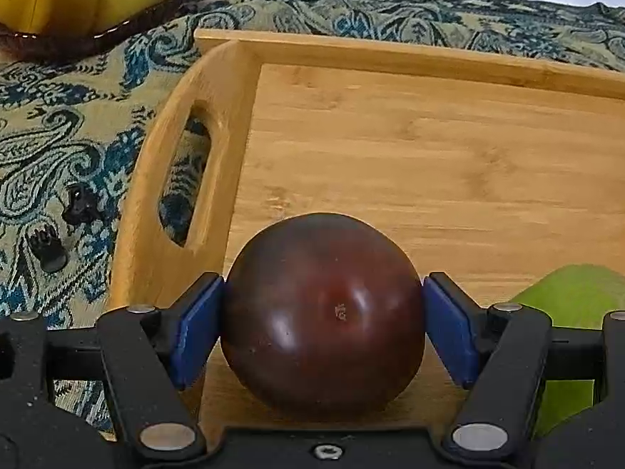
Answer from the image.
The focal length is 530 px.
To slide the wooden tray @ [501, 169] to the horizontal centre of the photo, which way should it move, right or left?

left

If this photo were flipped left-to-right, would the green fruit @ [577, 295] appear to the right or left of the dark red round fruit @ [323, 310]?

left

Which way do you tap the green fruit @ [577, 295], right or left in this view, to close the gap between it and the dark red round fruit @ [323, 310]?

left

